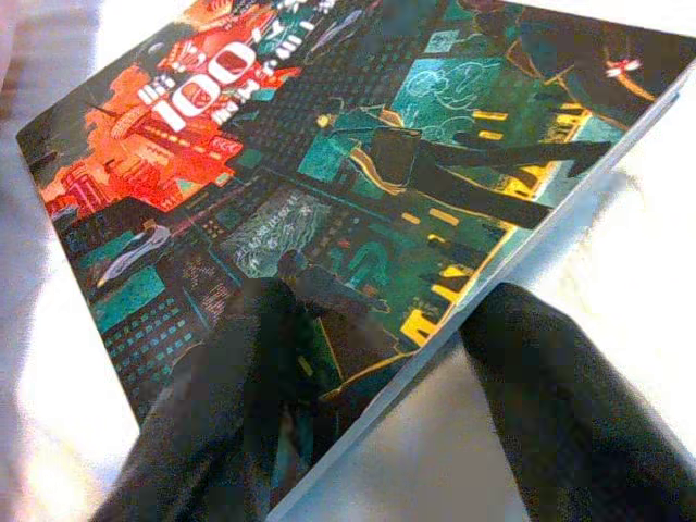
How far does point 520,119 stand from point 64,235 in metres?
0.145

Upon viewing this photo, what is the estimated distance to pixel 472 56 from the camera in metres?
0.109

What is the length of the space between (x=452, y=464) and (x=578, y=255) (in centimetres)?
5.2

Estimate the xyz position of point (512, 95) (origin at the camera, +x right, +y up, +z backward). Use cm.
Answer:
(3.7, 3.6, -9.8)

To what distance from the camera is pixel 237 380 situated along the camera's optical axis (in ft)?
0.203

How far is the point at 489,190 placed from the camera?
0.090 m

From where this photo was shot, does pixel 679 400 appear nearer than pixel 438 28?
Yes

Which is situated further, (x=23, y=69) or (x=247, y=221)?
(x=23, y=69)

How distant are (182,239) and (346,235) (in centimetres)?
5.3

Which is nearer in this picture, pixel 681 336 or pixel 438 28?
pixel 681 336

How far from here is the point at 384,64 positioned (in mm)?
125

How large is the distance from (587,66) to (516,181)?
0.029m

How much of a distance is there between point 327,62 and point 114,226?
0.278 feet

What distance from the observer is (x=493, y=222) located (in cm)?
8.7

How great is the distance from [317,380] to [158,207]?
0.267 ft

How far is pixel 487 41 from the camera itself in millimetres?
109

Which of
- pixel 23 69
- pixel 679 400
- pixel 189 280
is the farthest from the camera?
pixel 23 69

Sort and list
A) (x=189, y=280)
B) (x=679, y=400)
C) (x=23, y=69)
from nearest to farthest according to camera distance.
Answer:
(x=679, y=400)
(x=189, y=280)
(x=23, y=69)

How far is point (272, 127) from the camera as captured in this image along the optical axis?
137 mm

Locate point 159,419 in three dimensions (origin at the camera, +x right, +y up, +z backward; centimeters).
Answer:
(-2.5, -2.1, -6.0)

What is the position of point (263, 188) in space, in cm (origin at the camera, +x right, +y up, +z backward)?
(-2.3, 2.0, -12.5)

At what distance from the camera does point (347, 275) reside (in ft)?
0.320

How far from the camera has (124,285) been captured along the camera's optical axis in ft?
0.415
